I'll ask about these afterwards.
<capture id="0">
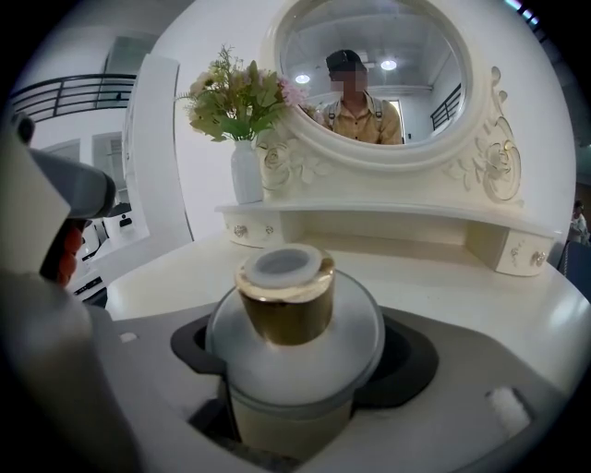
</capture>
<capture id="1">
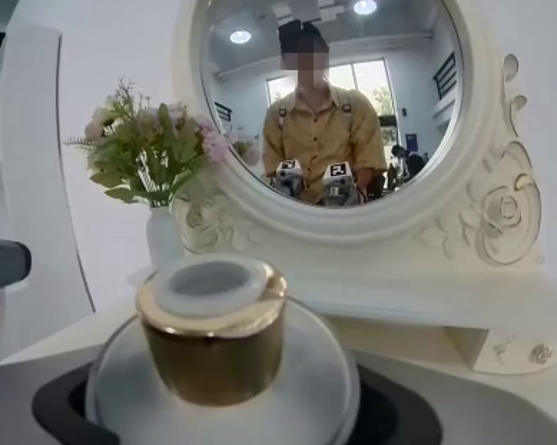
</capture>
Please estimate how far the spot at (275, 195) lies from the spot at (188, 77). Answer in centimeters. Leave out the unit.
27.6
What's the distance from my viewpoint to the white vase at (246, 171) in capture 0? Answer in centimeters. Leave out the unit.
24.7
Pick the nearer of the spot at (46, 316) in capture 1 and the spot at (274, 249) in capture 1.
spot at (274, 249) in capture 1
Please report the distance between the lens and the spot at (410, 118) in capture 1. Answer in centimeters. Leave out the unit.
29.2
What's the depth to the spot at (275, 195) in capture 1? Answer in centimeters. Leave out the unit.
35.0
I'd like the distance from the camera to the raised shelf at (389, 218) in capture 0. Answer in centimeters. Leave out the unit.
24.9
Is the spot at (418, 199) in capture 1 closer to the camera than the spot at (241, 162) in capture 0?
nope
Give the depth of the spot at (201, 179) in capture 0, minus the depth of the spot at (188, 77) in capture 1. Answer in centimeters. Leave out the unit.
19.1
